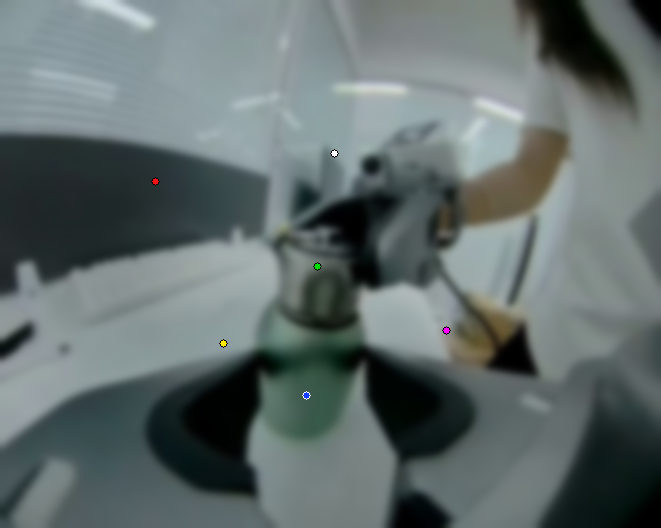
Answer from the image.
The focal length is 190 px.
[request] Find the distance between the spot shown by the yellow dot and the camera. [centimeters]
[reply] Estimated at 18.7 cm.
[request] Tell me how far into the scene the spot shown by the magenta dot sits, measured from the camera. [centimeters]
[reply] Roughly 164.0 cm from the viewpoint.
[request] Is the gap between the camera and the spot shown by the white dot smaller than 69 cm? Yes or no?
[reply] No
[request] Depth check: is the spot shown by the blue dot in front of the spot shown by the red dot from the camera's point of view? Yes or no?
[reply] Yes
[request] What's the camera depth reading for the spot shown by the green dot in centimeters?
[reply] Looks like 7.6 cm.
